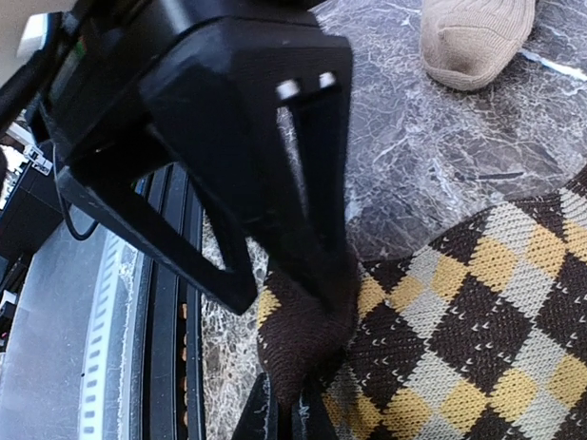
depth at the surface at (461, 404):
0.066m.
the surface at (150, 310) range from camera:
0.183m.
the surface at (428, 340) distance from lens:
0.078m.
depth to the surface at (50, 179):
0.428m.
